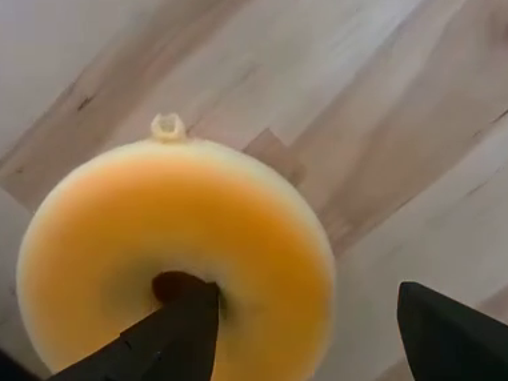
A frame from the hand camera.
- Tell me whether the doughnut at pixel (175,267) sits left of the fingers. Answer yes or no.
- Yes.
